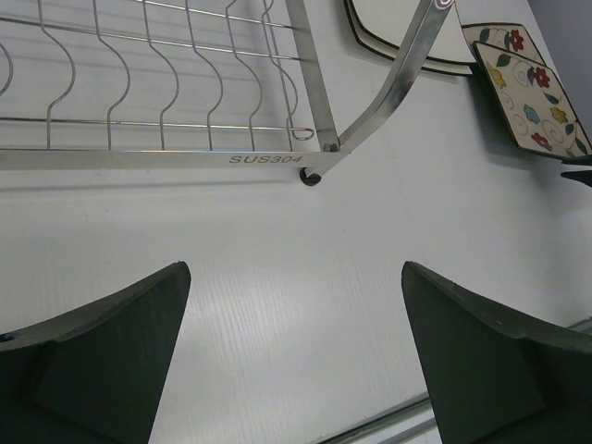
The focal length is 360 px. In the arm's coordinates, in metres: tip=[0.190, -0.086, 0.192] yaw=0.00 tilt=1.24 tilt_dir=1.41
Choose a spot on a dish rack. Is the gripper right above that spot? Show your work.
Dish rack: at (116, 83)
Spot straight below the gripper: (208, 310)
Error right in the image ~ -0.101 m
Error up in the image ~ 0.198 m
Image right, in the arm's axes = (cos(yaw), sin(yaw)) = (cos(0.00), sin(0.00)) = (1.000, 0.000)
Image up, in the arm's axes = (-sin(yaw), cos(yaw)) = (0.000, 1.000)
Move = error right * image right + error up * image up = -0.101 * (1.000, 0.000) + 0.198 * (0.000, 1.000) = (-0.101, 0.198) m
Goal = tip + move = (0.190, -0.086) + (-0.101, 0.198) = (0.089, 0.112) m
Length of the move = sqrt((-0.101)**2 + 0.198**2) = 0.222 m
Lined up (within 0.02 m)? 0.222 >= 0.02, so no
